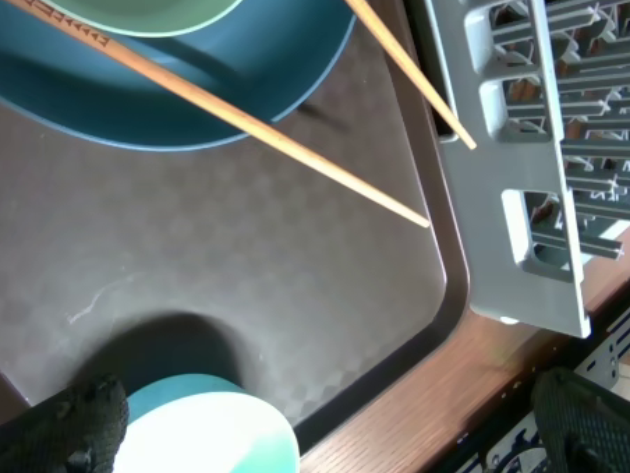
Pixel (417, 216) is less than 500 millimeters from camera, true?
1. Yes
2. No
1. Yes
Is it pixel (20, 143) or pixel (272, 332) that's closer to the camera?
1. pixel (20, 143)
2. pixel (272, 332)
1. pixel (20, 143)
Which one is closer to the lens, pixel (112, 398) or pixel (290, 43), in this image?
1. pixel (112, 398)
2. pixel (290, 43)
1. pixel (112, 398)
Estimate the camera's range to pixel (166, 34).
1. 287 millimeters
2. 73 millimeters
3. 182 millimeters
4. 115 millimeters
3. 182 millimeters
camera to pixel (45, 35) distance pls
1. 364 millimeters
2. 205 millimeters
2. 205 millimeters
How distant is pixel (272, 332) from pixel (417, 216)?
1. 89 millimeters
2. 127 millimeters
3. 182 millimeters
2. 127 millimeters
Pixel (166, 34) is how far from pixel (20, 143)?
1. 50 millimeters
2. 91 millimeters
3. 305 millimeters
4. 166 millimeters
2. 91 millimeters
